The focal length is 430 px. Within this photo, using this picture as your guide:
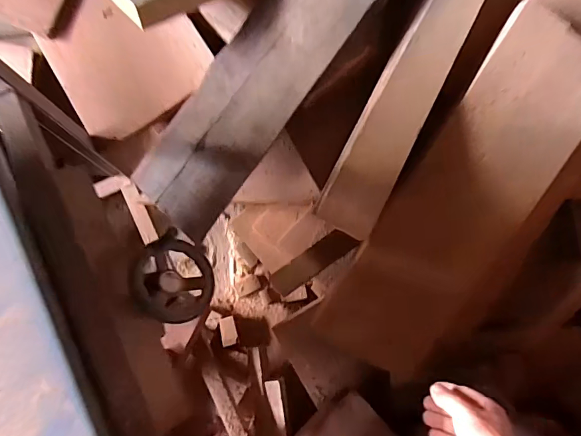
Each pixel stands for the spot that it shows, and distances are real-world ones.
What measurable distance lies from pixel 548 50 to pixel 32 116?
0.880 metres

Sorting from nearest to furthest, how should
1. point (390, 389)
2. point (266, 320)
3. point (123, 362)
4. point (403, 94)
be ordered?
point (123, 362) < point (403, 94) < point (390, 389) < point (266, 320)

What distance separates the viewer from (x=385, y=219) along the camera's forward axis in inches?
34.05

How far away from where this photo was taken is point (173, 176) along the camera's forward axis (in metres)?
0.790

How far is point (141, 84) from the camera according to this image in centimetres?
91.6

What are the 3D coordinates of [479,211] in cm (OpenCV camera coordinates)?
(36.8, -1.4, 83.4)

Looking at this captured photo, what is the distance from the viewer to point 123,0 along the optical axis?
782 mm

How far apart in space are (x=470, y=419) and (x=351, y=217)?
0.383 m

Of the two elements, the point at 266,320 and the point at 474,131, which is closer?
the point at 474,131

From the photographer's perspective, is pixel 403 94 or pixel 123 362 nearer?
pixel 123 362

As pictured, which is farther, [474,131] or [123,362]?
[474,131]

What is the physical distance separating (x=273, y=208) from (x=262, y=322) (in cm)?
32.1

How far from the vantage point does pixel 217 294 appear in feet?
3.857

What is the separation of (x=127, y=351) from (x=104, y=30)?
2.321ft

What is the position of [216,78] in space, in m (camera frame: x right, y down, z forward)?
(-0.138, -0.259, 0.797)

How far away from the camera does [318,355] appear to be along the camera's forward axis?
3.388 ft

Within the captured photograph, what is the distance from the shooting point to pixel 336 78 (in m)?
0.783

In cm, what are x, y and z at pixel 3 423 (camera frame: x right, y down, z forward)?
(-28.6, 20.5, 42.8)

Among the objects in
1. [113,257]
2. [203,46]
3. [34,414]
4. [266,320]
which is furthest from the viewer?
[266,320]

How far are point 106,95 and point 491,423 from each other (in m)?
0.880

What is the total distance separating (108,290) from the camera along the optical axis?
1.878ft

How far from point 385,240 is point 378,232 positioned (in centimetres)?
2.1

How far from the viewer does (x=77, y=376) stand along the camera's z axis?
1.441 feet
